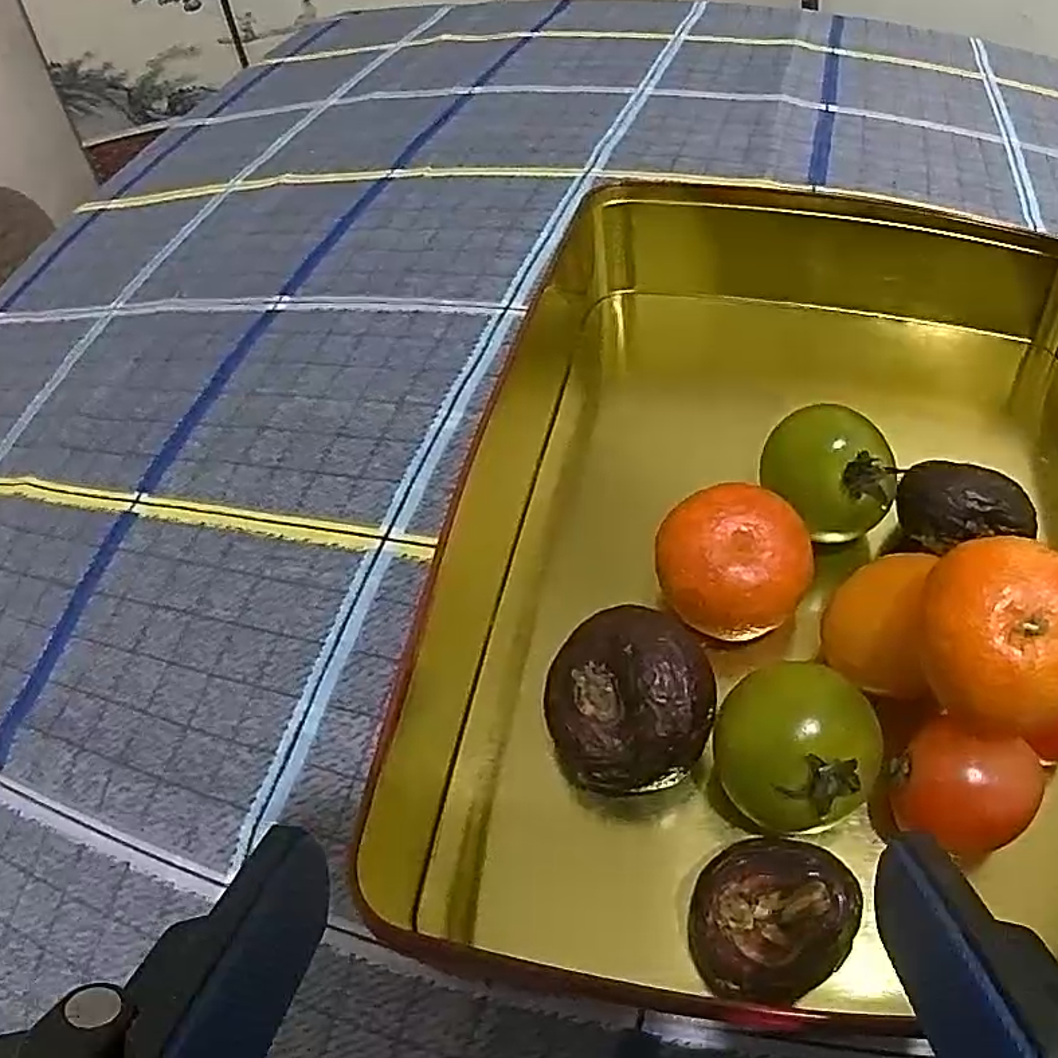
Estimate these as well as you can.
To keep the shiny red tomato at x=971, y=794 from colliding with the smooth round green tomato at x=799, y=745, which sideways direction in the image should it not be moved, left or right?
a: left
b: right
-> a
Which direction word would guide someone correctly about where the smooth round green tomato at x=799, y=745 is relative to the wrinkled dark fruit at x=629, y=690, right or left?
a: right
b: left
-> a
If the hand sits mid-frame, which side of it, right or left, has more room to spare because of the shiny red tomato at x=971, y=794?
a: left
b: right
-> a
